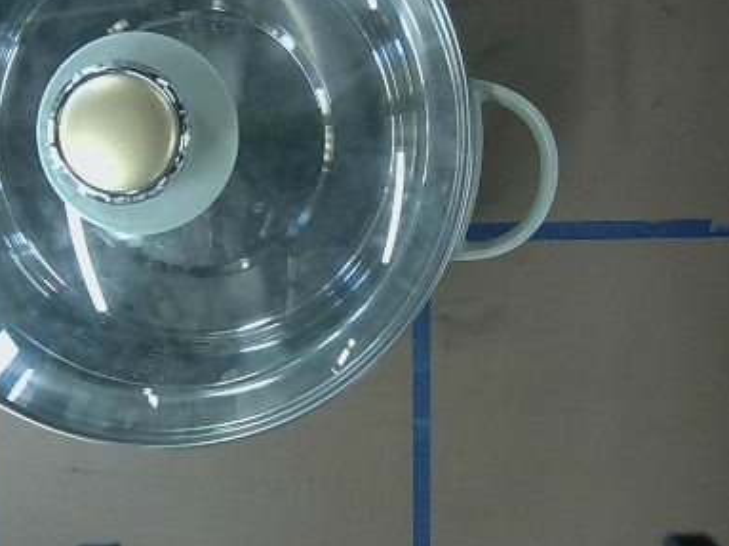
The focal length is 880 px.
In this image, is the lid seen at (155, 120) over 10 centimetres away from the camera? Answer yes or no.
yes
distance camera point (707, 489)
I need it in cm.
49.5 centimetres
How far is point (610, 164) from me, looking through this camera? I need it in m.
0.468 metres
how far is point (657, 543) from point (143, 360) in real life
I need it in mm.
306 millimetres
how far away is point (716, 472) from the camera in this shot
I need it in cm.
49.4 centimetres
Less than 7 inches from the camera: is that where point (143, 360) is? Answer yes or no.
no
